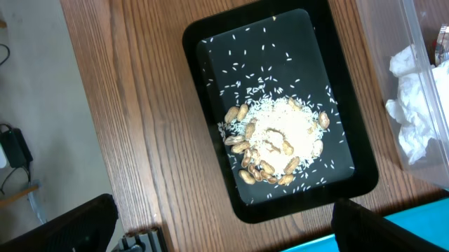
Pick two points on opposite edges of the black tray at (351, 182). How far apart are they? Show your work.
Physical span ≈ 19.2 cm
Opposite edges: (209, 128), (351, 85)
Span in the image = √((351 − 209)² + (128 − 85)²) = 148 px
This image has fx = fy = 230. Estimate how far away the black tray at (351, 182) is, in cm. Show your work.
Depth = focal length × physical span ÷ span in the image = 230 × 19.2 ÷ 148 = 29.8 cm
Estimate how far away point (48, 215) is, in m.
1.22
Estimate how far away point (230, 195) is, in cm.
30.6
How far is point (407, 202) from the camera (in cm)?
31.5
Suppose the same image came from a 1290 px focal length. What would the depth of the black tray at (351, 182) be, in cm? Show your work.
Depth = focal length × physical span ÷ span in the image = 1290 × 19.2 ÷ 148 = 167.4 cm
